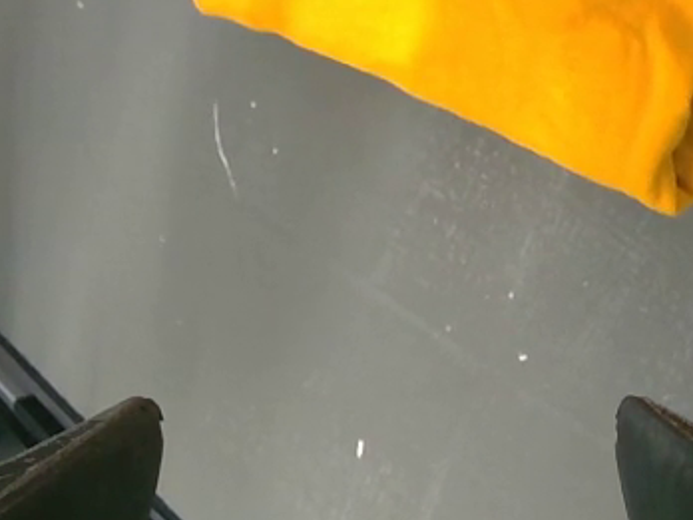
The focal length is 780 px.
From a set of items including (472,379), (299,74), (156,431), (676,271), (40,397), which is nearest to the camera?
(156,431)

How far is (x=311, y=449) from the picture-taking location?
33.0cm

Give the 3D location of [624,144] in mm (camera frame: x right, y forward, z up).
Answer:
(67, 186, 28)

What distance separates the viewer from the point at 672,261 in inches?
8.37

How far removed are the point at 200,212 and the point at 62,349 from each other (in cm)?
16.7

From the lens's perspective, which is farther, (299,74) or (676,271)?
(299,74)

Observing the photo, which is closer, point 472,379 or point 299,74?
point 472,379

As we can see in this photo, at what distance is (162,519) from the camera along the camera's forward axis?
1.396 ft

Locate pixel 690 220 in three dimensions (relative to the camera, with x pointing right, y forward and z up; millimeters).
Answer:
(94, 207, 11)

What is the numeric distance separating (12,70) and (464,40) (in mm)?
326

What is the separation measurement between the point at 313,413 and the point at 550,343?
0.12 m

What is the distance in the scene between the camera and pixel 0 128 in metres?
0.47

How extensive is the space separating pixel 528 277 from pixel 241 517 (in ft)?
0.68

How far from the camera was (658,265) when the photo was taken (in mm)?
216

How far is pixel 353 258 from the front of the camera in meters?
0.29

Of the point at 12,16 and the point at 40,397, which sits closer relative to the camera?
the point at 12,16

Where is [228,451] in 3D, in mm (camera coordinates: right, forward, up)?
(-56, 372, -91)

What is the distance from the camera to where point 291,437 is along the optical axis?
338mm

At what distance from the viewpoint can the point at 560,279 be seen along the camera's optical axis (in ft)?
0.78

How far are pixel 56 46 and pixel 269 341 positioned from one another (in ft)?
0.65

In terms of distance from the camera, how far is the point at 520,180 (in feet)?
0.79

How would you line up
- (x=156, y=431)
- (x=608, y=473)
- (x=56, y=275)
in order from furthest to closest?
1. (x=56, y=275)
2. (x=608, y=473)
3. (x=156, y=431)

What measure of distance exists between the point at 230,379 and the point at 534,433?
159 mm
